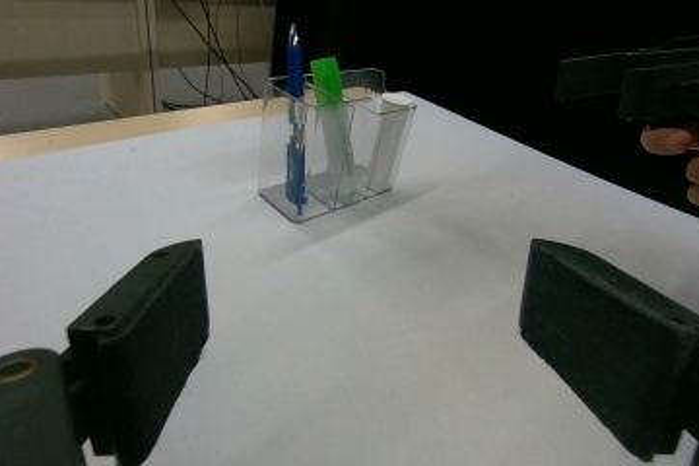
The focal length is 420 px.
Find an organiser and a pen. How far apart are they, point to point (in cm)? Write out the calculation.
Organiser: at (332, 144), depth ~ 32.4 cm
Pen: at (296, 150), depth ~ 31.9 cm
Difference in the image plane ~ 2.8 cm
Depth difference = 32.4 - 31.9 = 0.5 cm
Total distance = sqrt(difference in the image plane**2 + depth difference**2) = sqrt(2.8**2 + 0.5**2) = 2.8 cm
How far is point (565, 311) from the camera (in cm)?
8.2
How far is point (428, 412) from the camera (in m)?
0.23
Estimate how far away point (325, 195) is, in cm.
35.4
